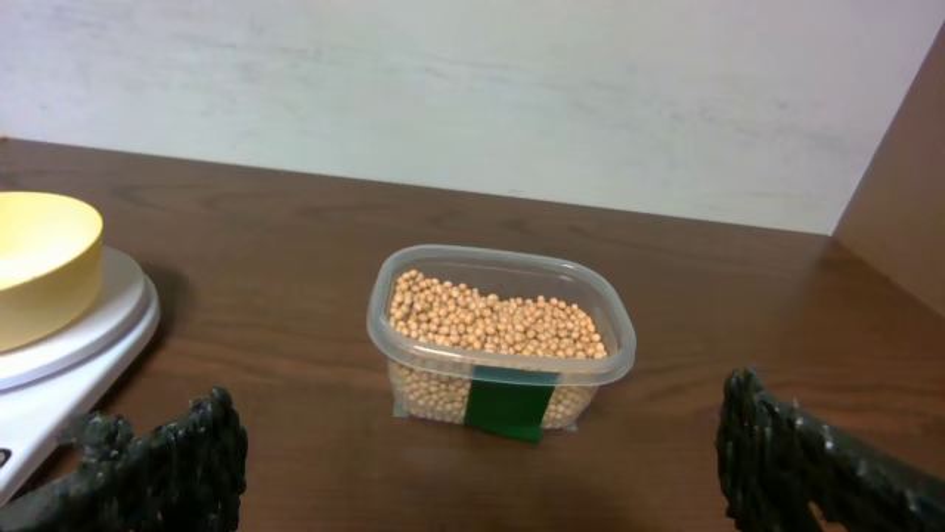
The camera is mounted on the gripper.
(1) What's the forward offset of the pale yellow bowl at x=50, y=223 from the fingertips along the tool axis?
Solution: Around 210 millimetres to go.
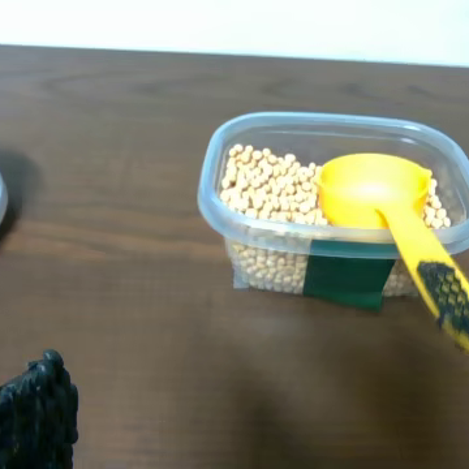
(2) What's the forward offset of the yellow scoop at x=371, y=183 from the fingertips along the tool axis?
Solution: Around 179 millimetres to go.
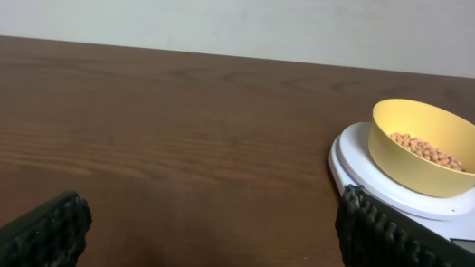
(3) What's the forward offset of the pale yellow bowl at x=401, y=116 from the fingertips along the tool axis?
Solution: Around 234 millimetres to go.
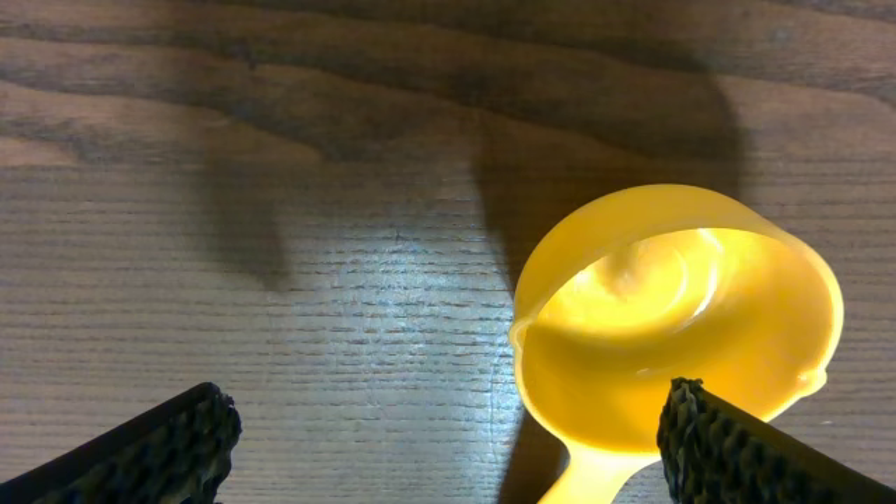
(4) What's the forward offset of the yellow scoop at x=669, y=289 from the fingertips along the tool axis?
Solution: Around 30 millimetres to go.
